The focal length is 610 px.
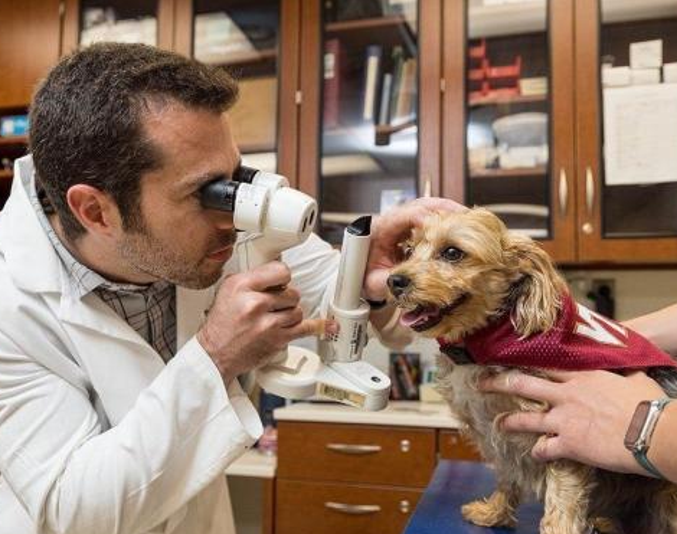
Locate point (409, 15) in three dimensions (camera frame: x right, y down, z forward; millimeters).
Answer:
(269, -941, 2273)

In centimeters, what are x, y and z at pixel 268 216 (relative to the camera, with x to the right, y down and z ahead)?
(-10, -7, 86)

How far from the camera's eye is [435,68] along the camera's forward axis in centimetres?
219

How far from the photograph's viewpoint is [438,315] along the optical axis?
853 mm

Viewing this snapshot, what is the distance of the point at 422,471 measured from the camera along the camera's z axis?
1902 mm

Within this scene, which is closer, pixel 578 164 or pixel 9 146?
pixel 578 164

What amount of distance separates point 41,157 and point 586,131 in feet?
5.51

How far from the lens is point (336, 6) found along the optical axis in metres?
2.38

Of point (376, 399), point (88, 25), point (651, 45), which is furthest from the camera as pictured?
point (88, 25)

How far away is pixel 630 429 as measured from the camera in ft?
2.01

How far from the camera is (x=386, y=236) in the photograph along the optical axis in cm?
108

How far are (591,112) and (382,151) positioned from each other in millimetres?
761

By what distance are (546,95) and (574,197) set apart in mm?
385

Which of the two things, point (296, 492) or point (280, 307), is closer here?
point (280, 307)

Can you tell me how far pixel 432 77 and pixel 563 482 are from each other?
1.75 metres

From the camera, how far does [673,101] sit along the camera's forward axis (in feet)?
6.32

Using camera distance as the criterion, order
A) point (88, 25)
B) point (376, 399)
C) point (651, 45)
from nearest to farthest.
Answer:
point (376, 399) → point (651, 45) → point (88, 25)

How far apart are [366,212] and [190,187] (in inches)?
57.2

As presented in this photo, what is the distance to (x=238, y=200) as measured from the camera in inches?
34.0

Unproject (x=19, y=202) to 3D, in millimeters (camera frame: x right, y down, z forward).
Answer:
(-534, -108, 1061)

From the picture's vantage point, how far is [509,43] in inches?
85.8

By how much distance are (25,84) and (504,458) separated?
2.59 meters

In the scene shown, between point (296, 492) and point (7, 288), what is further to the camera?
point (296, 492)
